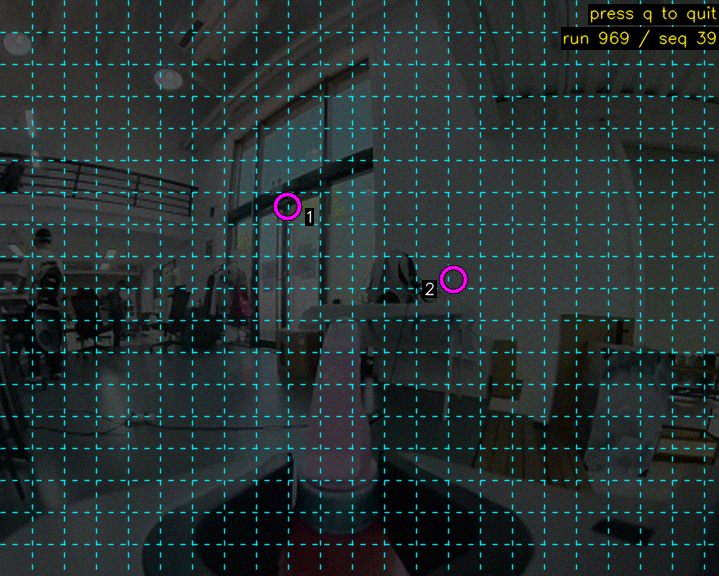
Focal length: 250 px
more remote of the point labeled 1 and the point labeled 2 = point labeled 1
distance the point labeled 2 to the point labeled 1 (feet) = 9.9
